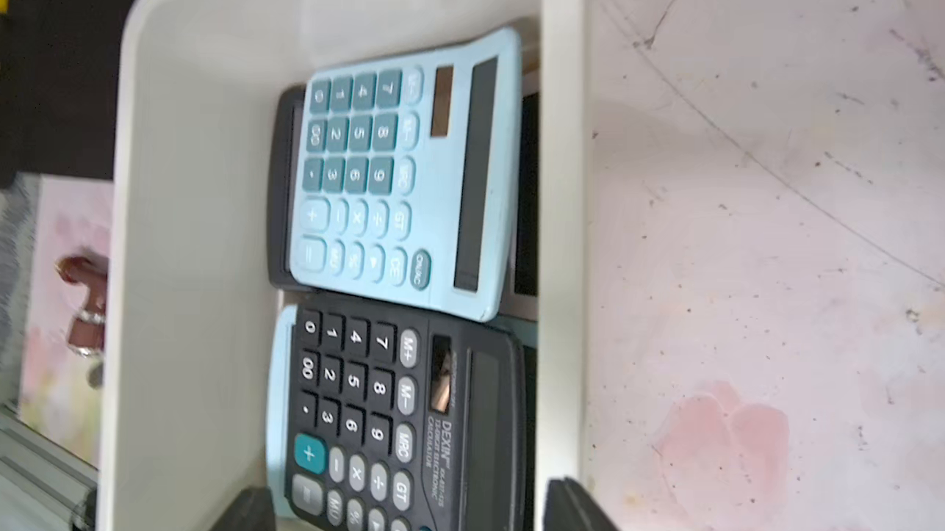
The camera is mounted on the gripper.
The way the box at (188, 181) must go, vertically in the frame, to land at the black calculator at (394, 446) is down.
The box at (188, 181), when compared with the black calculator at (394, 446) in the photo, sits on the left.
